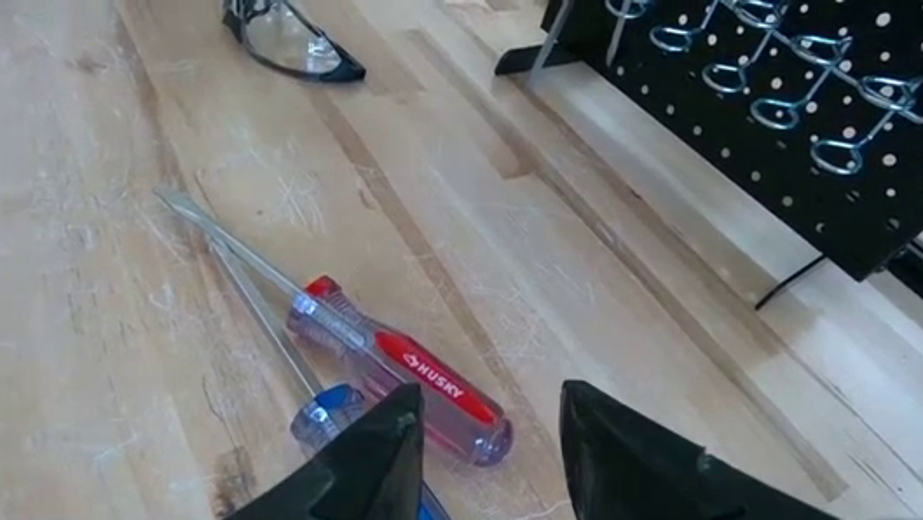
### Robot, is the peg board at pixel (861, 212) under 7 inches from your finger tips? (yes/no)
No.

